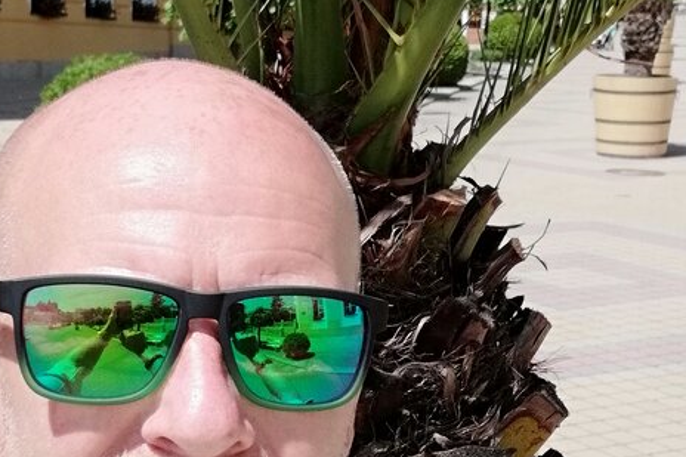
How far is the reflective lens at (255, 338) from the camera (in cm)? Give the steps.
Endpoints: (18, 332), (371, 347)
True size ≈ 13.0 cm
Size in pixels = √((371 - 18)² + (347 - 332)²) = 353 px
Focal length ≈ 1430 px
Distance from the camera = focal length · true size / size in pixels = 1430 · 13.0 / 353 = 52.7 cm
